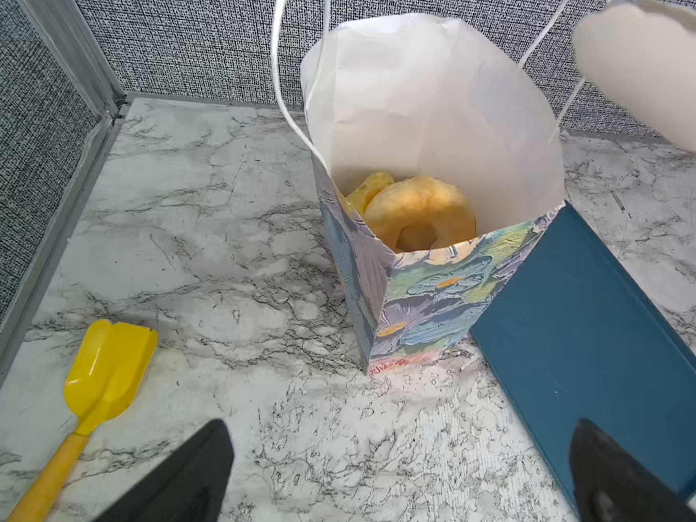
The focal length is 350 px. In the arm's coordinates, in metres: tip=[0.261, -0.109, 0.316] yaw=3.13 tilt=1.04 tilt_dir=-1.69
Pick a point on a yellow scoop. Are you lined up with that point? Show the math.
Yellow scoop: at (119, 346)
Where the gripper would land if lowered vertically: (342, 466)
Offset right in the picture ≈ -0.237 m
Offset up in the picture ≈ 0.100 m
Picture right, in the arm's axes = (cos(yaw), sin(yaw)) = (cos(3.13), sin(3.13)) = (-1.000, 0.012)
Picture up, in the arm's axes = (-sin(yaw), cos(yaw)) = (-0.012, -1.000)
Move = offset right × picture right + offset up × picture up = -0.237 × (-1.000, 0.012) + 0.100 × (-0.012, -1.000) = (0.236, -0.103) m
Goal = tip + move = (0.261, -0.109) + (0.236, -0.103) = (0.497, -0.212) m
Distance to move = √(0.236² + (-0.103)²) = 0.257 m
Lined up (within 0.02 m)? 0.257 ≥ 0.02, so no
